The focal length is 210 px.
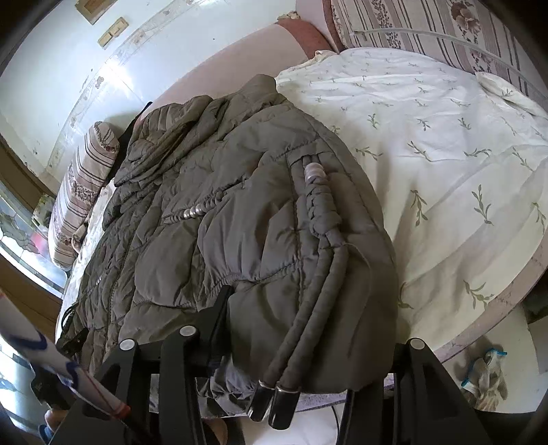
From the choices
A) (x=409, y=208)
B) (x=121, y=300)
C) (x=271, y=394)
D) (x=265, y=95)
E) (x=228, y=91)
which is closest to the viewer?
(x=271, y=394)

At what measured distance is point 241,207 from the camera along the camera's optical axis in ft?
0.45

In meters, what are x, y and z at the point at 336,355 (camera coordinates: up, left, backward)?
(-0.038, -0.021, -0.058)

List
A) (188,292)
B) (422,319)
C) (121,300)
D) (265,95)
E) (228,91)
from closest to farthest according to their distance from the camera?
1. (422,319)
2. (188,292)
3. (121,300)
4. (265,95)
5. (228,91)

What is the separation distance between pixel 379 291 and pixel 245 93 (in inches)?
14.86

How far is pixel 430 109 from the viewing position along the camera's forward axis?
0.468 feet

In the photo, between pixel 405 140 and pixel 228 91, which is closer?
pixel 405 140

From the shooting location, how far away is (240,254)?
118 millimetres

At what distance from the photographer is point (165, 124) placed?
0.36 m

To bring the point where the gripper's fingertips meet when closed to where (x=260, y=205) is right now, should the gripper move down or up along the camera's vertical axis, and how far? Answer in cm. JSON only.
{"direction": "up", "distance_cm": 5.5}

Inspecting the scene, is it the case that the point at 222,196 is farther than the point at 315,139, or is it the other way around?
the point at 222,196

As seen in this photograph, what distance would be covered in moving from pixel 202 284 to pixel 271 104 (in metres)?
0.28

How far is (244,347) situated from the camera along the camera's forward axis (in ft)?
0.26

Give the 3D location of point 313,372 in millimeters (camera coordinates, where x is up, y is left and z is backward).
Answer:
(-44, -14, -58)

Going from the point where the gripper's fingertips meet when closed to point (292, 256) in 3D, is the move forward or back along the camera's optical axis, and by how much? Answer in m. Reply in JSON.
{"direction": "back", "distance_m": 0.034}

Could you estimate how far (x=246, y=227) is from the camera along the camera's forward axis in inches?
4.84

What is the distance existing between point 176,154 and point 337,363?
0.37 m

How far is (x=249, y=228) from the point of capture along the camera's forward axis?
120mm

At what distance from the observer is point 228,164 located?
199 millimetres

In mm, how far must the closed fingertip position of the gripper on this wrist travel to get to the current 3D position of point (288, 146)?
114

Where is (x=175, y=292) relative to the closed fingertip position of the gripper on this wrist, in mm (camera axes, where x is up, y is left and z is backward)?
(-4, 70, -9)

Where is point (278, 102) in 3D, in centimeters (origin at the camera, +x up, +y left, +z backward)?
(21.3, -1.2, -28.7)

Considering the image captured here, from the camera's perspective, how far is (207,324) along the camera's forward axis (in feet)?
0.26

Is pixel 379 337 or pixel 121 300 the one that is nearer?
pixel 379 337

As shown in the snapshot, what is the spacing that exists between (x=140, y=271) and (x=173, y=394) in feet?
0.55

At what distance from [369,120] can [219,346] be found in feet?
0.77

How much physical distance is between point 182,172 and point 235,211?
0.20 metres
